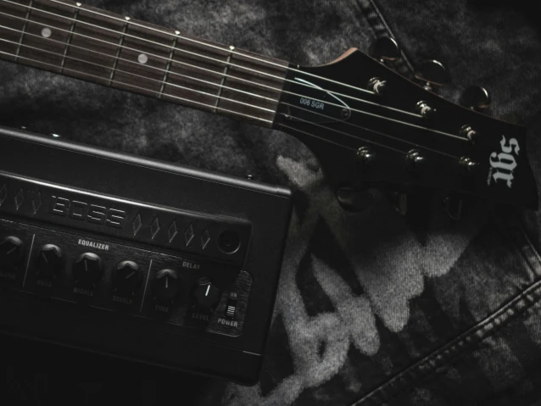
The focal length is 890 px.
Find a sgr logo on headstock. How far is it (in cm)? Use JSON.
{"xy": [504, 162], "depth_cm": 56.5}
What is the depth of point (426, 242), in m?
0.612
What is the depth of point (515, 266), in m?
0.614
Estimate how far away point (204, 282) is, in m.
0.537
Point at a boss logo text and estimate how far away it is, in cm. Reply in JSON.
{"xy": [87, 212], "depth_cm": 53.5}
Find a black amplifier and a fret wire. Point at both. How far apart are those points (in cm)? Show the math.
Black amplifier: pixel (80, 245), depth ≈ 53.8 cm
Fret wire: pixel (69, 41), depth ≈ 55.8 cm
Difference in the image plane ≈ 12.7 cm
Depth difference = 55.8 − 53.8 = 2.0 cm
Straight-line distance = √(difference in the image plane² + depth difference²) = √(12.7² + 2.0²) = 12.9 cm
